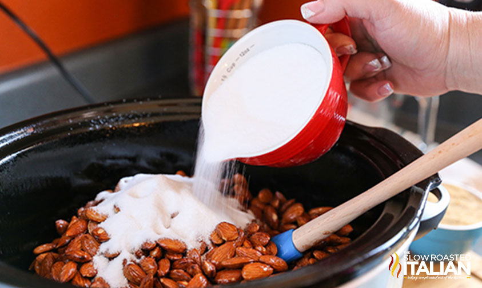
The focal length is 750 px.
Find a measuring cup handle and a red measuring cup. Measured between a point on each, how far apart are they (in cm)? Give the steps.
Measuring cup handle: pixel (338, 29), depth ≈ 62.1 cm
Red measuring cup: pixel (329, 97), depth ≈ 54.0 cm
Difference across the image ≈ 6.4 cm
Depth difference = 62.1 - 54.0 = 8.1 cm
Total distance = √(difference across the image² + depth difference²) = √(6.4² + 8.1²) = 10.3 cm
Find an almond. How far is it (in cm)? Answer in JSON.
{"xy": [236, 262], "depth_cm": 52.0}
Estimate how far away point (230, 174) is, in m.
0.631
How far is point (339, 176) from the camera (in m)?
0.607
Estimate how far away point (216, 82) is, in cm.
61.1
